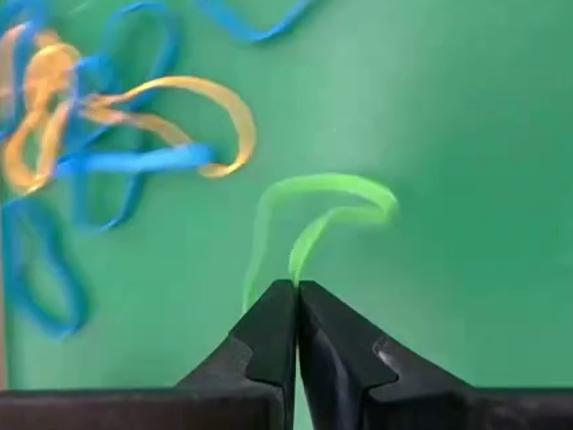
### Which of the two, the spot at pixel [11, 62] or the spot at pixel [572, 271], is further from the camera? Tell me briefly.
the spot at pixel [11, 62]

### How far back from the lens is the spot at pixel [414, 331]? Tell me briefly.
That's 168 millimeters.

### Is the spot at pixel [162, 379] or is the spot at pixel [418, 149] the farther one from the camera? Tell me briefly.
The spot at pixel [162, 379], I'd say.

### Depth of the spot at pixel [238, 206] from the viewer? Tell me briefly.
It's 182 millimeters away.

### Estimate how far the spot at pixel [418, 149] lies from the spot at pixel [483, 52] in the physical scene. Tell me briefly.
Somewhere around 38 millimeters.

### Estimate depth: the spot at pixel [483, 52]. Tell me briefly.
Depth: 153 millimeters.

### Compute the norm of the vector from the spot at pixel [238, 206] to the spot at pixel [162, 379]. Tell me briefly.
It's about 93 millimeters.

